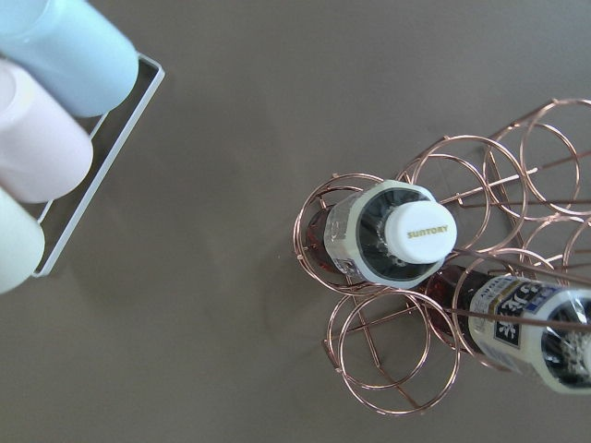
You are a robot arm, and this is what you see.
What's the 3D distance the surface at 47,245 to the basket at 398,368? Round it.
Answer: 14 inches.
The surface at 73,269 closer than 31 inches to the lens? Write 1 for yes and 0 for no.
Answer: 1
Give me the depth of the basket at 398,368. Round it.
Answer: 16 inches.
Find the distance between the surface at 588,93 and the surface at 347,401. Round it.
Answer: 15 inches.
